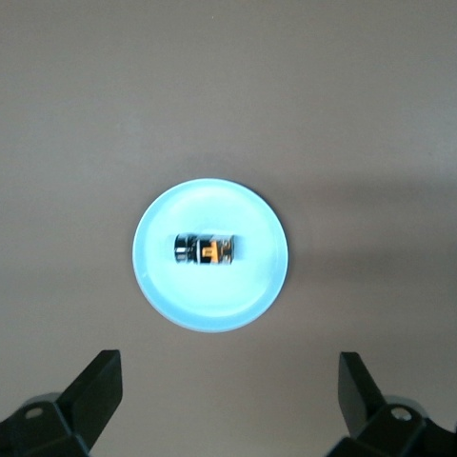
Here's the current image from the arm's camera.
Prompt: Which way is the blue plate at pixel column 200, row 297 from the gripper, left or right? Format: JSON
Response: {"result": "left"}

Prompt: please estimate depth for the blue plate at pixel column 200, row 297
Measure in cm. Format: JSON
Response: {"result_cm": 46.4}

